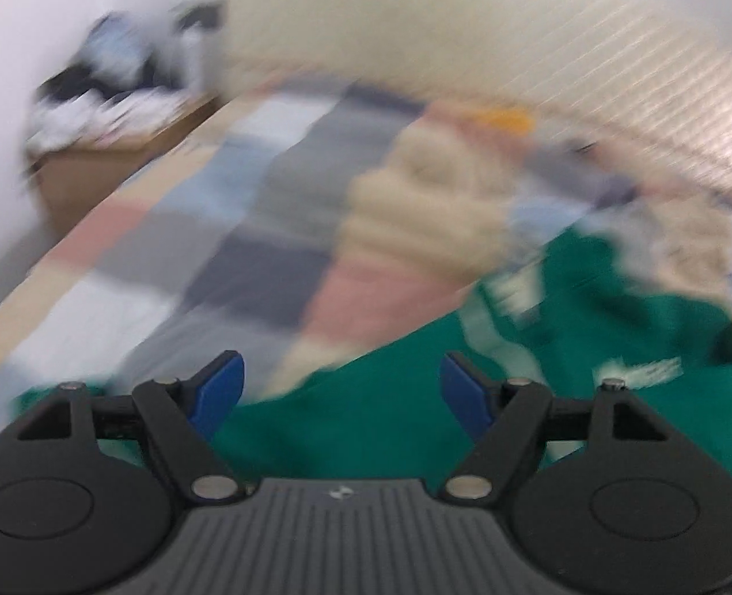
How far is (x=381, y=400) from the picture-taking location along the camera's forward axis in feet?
1.31

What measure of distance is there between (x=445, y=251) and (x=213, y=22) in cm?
97.6

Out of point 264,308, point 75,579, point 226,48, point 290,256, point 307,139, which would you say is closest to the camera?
point 75,579

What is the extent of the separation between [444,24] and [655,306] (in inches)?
32.97

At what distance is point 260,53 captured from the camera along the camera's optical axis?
3.285ft

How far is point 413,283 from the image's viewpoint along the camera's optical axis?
2.073ft

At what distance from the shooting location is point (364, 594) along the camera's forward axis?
4.3cm

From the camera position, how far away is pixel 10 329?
0.44 m

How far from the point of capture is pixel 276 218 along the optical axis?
70.2 centimetres

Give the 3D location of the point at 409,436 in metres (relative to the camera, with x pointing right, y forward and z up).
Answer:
(0.040, 0.379, -0.127)

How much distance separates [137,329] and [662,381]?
66.3 centimetres

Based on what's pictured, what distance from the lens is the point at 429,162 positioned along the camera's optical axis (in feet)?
2.53

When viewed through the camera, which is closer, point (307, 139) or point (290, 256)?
point (290, 256)

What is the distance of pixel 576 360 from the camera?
1.562 ft

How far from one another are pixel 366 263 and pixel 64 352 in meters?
0.45

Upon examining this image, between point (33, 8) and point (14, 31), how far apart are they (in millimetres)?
92

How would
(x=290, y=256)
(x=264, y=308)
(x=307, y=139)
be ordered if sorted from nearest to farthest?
(x=264, y=308) → (x=290, y=256) → (x=307, y=139)

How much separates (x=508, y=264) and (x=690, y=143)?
37.39 inches

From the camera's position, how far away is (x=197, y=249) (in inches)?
24.16

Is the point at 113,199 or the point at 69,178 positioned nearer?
the point at 113,199

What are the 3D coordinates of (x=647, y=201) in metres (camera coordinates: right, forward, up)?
(0.624, 0.788, 0.197)

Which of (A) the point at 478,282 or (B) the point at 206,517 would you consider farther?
(A) the point at 478,282

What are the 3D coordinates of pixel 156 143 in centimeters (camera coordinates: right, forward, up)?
(-51.0, 91.6, 37.1)
